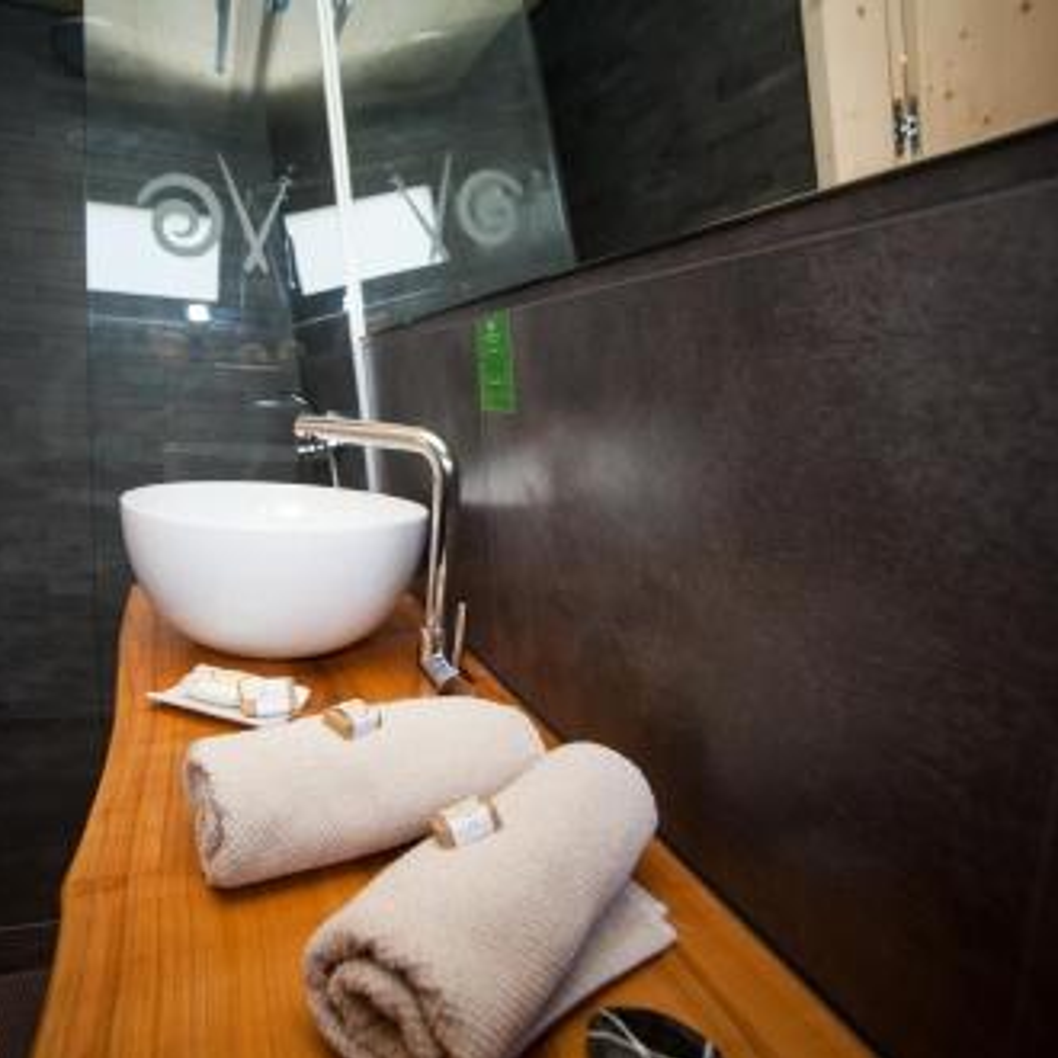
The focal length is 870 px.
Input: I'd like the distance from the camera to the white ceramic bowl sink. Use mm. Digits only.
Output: 1020
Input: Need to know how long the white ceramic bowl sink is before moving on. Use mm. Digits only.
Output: 358
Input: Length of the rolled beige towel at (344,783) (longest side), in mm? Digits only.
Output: 308
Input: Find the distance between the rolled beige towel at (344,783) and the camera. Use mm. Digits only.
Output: 748
